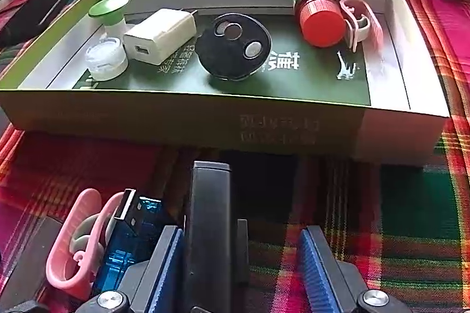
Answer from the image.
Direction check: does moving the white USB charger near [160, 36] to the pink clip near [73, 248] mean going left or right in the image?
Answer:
Left
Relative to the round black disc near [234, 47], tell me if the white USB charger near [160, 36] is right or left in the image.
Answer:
Left
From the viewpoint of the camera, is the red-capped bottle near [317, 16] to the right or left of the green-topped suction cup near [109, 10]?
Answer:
Right
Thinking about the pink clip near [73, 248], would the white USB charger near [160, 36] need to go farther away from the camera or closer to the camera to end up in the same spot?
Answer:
Closer
